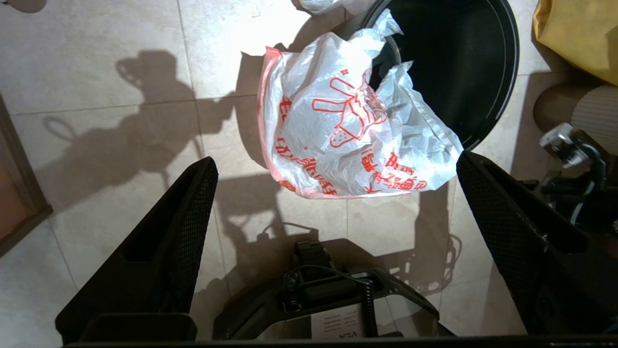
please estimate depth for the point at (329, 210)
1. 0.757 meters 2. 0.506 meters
1.
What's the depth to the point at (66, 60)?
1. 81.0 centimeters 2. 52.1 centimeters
2.
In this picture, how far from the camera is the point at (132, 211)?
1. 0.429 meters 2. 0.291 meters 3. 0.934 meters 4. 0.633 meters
4.
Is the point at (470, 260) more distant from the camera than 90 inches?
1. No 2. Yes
1.
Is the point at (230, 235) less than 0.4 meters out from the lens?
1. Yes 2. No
2.
